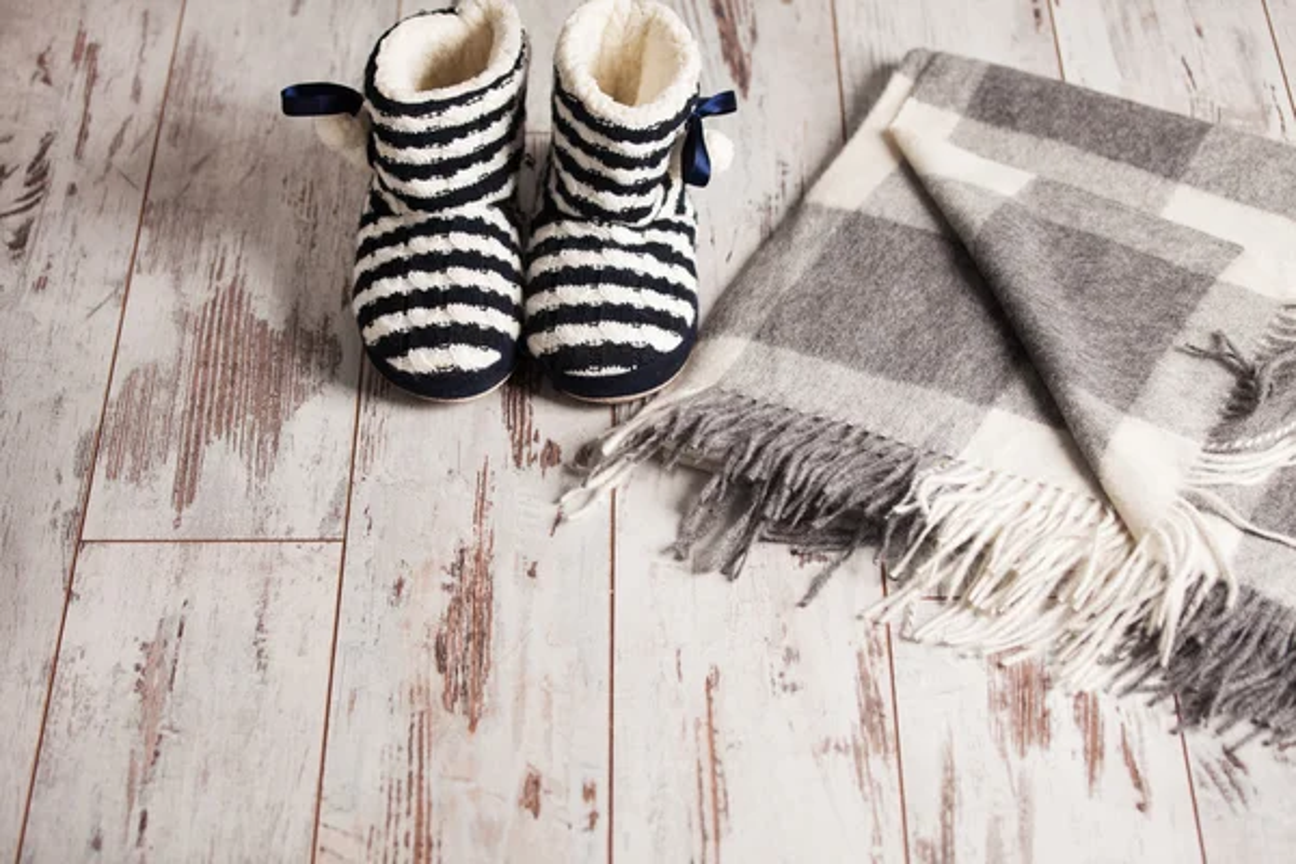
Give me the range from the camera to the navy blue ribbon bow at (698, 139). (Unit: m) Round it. 1.27
